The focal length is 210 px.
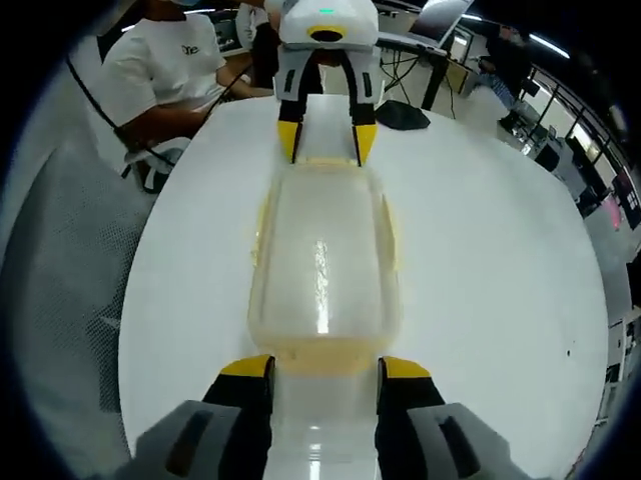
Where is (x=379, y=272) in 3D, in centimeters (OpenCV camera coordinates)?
(4.7, 1.4, 16.6)

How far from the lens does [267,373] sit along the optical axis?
87 mm

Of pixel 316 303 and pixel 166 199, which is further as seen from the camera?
pixel 166 199

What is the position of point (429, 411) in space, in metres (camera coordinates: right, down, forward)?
(0.035, 0.050, 0.047)

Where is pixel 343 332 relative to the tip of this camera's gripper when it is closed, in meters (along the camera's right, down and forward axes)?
(0.004, 0.000, 0.016)

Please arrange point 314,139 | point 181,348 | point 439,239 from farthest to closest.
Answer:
1. point 314,139
2. point 439,239
3. point 181,348

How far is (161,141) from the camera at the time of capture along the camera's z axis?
1.394 ft

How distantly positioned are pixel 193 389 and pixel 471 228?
317 millimetres

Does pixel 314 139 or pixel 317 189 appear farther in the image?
pixel 314 139

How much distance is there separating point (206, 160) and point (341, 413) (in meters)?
0.313

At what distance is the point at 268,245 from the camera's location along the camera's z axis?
0.172 metres

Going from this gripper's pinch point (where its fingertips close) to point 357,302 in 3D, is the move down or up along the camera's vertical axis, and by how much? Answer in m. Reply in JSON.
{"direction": "up", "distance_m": 0.020}

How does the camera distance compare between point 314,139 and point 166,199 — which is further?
point 314,139

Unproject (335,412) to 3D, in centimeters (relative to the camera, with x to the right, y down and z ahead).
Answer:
(1.0, 11.4, 12.2)

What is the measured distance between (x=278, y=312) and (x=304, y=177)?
13.8 cm

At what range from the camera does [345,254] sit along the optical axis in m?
0.172

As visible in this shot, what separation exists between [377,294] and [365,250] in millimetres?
39

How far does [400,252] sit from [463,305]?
8.0cm

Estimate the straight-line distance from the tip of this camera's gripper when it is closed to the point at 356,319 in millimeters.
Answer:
27

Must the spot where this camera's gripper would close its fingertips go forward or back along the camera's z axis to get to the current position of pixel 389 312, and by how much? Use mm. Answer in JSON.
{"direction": "forward", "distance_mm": 25}

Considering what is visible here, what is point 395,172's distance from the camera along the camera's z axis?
225 millimetres

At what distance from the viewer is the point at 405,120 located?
0.891ft

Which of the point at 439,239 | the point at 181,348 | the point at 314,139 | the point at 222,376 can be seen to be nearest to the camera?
the point at 222,376

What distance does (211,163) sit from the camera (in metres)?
0.227

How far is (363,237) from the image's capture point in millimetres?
180

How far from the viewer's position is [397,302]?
157mm

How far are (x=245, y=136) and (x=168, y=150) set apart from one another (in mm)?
363
